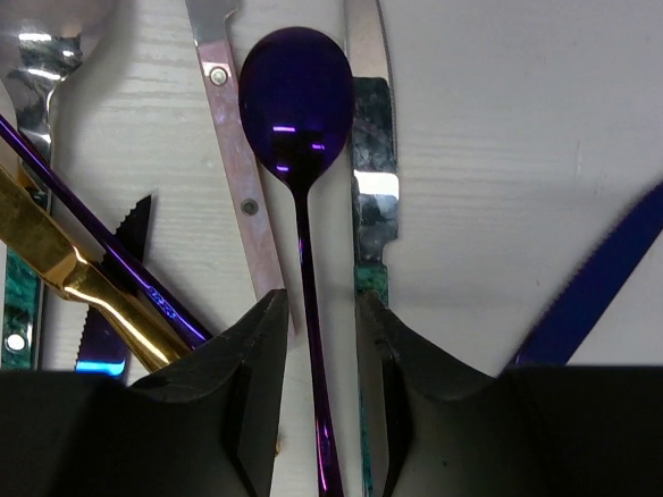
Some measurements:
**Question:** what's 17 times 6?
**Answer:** 17 times 6 is 102.

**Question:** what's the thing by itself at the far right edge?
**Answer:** a dark blue serrated knife blade

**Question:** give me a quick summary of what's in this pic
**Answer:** Assorted spoons and knives in different colors are spread on a white surface, with black gripper fingers at the bottom edge.

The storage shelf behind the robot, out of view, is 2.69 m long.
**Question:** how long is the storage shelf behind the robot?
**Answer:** 2.69 m

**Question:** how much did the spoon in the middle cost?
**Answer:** Can't tell the price from a photo.

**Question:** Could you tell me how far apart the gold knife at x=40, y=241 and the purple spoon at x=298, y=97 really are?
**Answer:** 0.102 m.

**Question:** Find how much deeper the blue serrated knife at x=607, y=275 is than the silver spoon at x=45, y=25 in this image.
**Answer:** 0.039 m.

